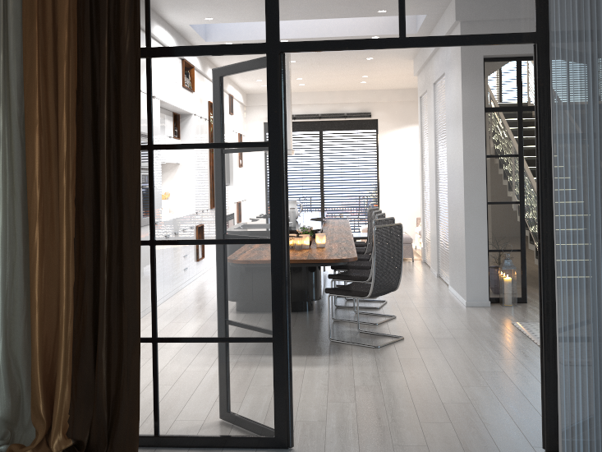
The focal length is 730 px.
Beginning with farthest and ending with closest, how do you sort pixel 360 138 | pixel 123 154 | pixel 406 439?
pixel 360 138, pixel 406 439, pixel 123 154

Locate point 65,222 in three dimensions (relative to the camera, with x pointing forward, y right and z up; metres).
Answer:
(3.56, -1.17, 0.02)

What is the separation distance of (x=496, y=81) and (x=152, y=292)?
213 inches

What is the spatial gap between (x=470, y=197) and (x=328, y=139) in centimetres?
878

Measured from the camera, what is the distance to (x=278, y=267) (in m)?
3.87

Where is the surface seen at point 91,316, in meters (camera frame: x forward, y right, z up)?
(3.60, -1.04, -0.45)

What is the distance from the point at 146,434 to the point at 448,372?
2.37m

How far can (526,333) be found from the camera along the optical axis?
6.61 meters

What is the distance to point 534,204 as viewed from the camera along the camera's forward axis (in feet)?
31.2

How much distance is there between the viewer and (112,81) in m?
3.55

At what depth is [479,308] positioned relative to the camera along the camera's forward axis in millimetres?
7887

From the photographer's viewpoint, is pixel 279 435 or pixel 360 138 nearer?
pixel 279 435

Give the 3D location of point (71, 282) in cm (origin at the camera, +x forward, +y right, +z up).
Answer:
(363, -115, -28)

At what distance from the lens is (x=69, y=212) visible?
3608 millimetres

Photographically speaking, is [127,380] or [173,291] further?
[173,291]

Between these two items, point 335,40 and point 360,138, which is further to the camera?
point 360,138

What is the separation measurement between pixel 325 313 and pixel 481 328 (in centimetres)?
165

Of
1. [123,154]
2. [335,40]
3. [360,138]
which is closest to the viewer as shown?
[123,154]

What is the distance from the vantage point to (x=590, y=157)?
11.5 feet

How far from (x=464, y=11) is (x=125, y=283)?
220cm

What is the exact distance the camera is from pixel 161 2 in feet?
12.5

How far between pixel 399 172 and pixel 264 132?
1267 cm

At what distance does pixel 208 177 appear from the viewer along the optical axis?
3.87 m
